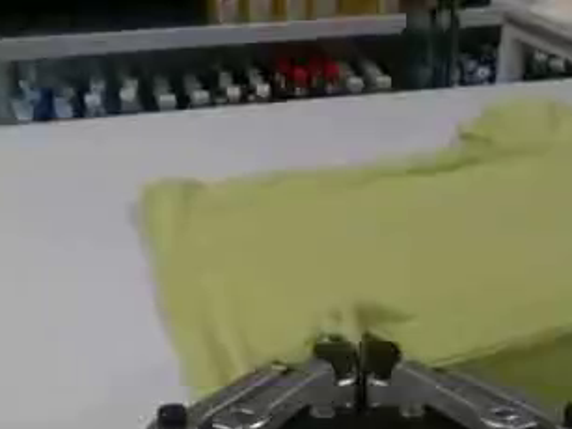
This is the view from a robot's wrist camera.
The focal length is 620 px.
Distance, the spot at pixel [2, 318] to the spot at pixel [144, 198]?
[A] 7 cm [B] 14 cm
B

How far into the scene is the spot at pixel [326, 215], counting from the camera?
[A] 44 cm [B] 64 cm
A

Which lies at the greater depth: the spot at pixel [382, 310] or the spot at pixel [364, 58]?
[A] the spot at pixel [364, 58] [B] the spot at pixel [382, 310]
A

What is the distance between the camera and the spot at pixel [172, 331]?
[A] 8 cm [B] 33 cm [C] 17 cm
B

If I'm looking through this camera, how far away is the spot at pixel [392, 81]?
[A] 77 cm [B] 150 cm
B

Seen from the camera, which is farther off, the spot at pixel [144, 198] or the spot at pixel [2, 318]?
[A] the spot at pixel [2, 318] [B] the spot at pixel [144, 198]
B

